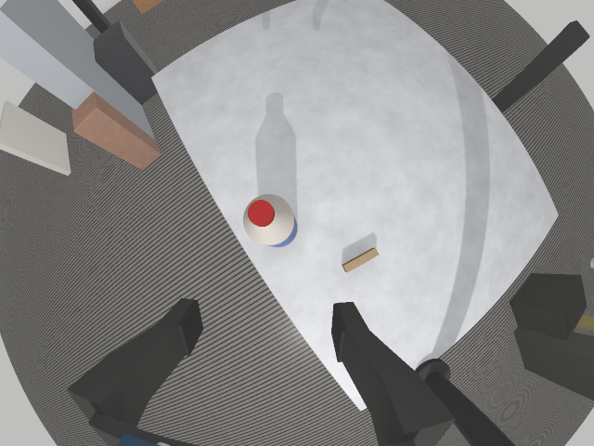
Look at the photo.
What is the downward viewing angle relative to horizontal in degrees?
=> 82
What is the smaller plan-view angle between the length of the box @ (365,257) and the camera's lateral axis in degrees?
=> 27
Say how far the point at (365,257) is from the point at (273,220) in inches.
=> 7.8
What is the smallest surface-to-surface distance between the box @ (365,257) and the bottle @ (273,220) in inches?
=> 3.9
